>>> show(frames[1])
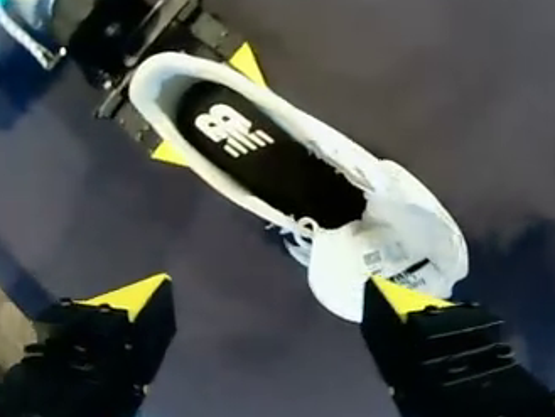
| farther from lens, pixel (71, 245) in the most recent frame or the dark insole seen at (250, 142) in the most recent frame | pixel (71, 245) in the most recent frame |
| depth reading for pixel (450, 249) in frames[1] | 0.24m |
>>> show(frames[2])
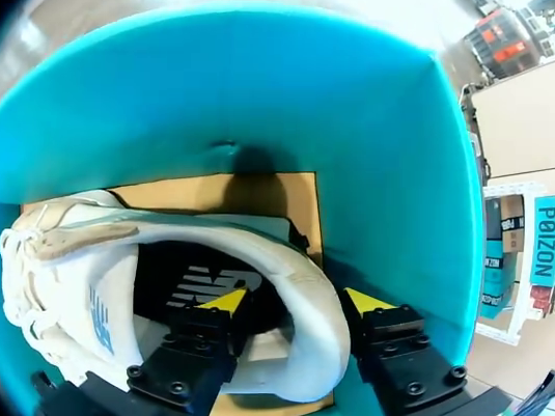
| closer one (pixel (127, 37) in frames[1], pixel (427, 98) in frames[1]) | pixel (127, 37) in frames[1] |
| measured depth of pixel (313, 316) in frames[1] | 0.33m |
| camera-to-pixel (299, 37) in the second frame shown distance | 0.05m |
